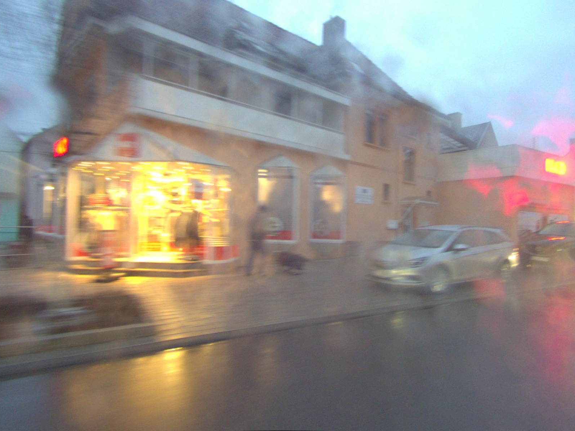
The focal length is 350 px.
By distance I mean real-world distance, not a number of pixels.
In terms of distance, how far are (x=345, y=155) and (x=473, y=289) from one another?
25.1 feet

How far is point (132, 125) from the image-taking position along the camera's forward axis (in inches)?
353

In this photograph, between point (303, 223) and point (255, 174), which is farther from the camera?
point (303, 223)

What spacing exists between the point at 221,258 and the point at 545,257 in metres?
10.2

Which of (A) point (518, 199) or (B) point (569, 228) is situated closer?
(B) point (569, 228)

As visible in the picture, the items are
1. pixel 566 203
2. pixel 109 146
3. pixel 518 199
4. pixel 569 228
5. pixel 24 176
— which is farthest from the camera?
pixel 24 176

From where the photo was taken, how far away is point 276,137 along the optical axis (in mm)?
11977

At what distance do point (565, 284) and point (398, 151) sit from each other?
28.6 feet

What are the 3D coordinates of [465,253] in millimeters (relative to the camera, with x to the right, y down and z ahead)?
(4148, 843, 8262)

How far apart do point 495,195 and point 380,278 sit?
1257cm

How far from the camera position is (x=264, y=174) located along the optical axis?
11626 mm

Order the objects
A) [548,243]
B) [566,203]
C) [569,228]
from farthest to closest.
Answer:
[566,203] → [569,228] → [548,243]

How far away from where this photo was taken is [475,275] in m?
8.64

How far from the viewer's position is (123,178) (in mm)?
10924

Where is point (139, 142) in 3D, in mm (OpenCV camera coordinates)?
(-3740, -1774, 8952)

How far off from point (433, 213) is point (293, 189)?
1121 cm

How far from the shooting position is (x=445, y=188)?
19133 mm

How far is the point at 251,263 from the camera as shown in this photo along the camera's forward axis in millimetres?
9552

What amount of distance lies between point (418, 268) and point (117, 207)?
8455mm

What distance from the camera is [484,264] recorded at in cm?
868

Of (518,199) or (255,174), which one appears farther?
(518,199)

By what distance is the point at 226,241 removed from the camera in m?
9.87

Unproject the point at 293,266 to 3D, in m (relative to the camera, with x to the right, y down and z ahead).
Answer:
(0.17, 1.40, 10.04)
